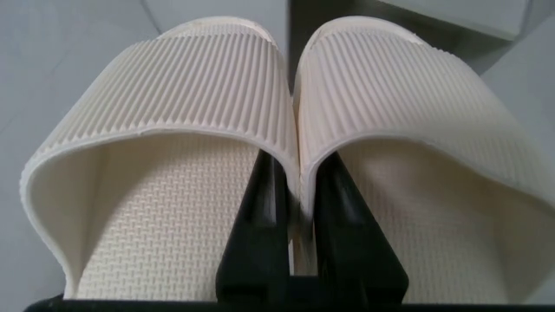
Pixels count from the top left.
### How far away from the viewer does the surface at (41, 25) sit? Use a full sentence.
Measured from the camera, the surface at (41, 25) is 85 cm away.

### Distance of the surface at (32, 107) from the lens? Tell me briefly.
The surface at (32, 107) sits 76 cm from the camera.

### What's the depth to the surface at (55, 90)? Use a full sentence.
Seen from the camera, the surface at (55, 90) lies at a depth of 77 cm.

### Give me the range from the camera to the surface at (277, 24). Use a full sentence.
The camera sees the surface at (277, 24) at a depth of 40 cm.

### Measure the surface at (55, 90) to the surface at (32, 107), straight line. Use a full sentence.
The vector from the surface at (55, 90) to the surface at (32, 107) has a length of 7 cm.

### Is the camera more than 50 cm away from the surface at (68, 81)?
yes

